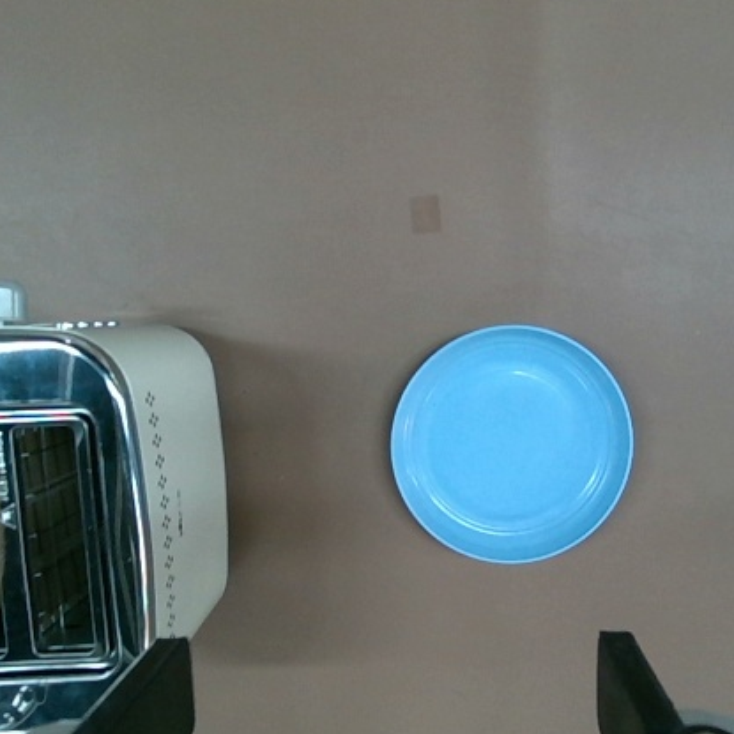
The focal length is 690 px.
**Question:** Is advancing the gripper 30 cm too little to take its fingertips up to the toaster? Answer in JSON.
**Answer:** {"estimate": false}

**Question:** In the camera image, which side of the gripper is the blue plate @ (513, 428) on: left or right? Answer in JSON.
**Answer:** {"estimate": "right"}

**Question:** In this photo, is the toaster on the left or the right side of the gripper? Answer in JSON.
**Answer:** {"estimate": "left"}

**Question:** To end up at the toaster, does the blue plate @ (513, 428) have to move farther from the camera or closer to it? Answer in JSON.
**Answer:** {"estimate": "closer"}

